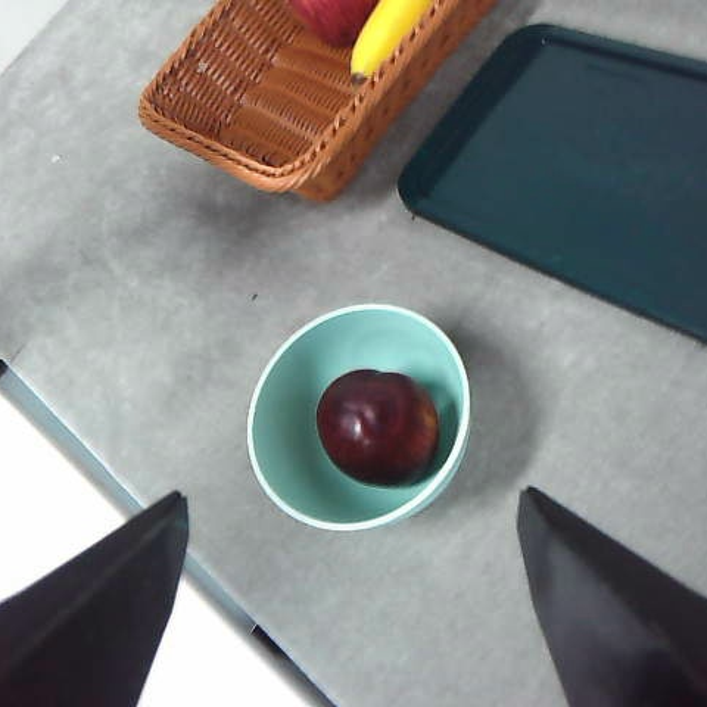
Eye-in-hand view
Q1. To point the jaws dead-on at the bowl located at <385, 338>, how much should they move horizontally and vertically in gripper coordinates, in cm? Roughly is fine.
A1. right: 2cm, down: 5cm

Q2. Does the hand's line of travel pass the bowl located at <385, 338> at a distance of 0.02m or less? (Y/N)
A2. N

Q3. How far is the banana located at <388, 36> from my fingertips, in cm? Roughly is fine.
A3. approx. 40cm

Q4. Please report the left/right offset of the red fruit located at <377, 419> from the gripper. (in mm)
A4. right: 12mm

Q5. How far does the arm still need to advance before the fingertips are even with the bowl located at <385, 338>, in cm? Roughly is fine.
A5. approx. 24cm

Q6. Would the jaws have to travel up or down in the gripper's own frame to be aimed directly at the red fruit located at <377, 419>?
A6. down

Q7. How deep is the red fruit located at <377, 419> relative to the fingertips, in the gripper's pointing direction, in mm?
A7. approx. 177mm

